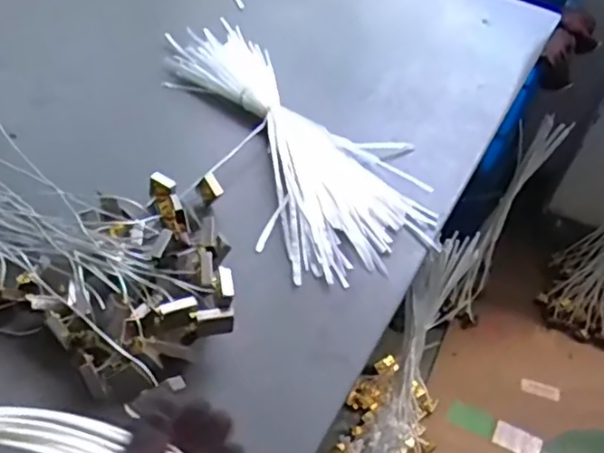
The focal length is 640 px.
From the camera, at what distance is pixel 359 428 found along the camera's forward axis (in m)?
1.353

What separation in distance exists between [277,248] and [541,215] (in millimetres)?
1287

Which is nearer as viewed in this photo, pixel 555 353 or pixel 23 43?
pixel 23 43

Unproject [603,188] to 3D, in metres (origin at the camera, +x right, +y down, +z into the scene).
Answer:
(0.772, -0.096, 1.650)

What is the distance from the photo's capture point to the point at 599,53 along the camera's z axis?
59.25 inches

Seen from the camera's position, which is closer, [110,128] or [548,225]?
[110,128]

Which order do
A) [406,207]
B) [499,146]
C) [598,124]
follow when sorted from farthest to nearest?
[598,124], [499,146], [406,207]

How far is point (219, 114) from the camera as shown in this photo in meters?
0.836

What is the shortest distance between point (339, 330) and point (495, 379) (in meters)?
1.026

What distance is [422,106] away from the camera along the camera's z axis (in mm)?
908

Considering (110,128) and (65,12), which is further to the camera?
(65,12)

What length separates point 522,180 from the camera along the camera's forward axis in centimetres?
142.7

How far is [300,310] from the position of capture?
25.26 inches

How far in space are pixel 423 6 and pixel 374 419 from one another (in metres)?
0.836

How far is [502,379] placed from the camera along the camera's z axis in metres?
1.531

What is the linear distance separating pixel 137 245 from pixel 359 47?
0.535 metres

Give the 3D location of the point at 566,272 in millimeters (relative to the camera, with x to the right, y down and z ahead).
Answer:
(717, 124, 1747)

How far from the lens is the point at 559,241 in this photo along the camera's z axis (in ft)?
5.783

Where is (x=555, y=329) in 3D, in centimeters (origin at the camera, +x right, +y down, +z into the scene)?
(64.7, 26.2, 164.4)

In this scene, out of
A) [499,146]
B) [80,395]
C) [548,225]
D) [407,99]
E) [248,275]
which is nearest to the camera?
[80,395]

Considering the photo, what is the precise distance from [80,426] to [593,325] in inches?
58.74

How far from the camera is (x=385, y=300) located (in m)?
0.666

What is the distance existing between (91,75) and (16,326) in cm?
41.9
